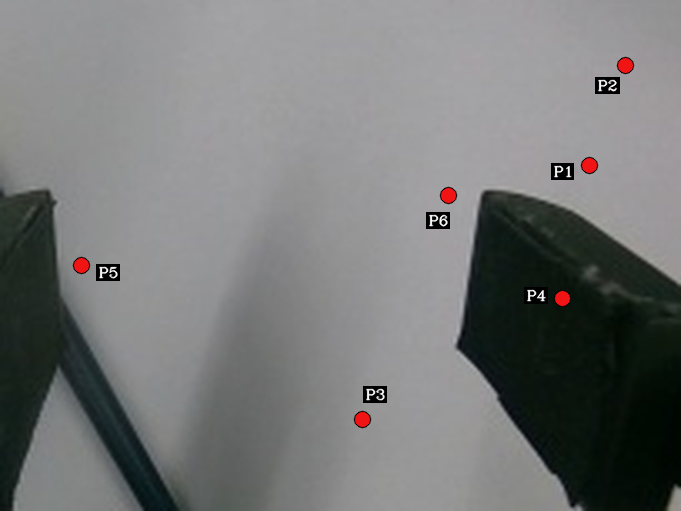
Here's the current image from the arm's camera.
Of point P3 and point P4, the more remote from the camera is point P3.
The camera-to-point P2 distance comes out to 7.9 inches.
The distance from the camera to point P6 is 6.9 inches.
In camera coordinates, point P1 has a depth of 7.4 inches.
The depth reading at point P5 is 5.8 inches.
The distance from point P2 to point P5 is 5.7 inches.
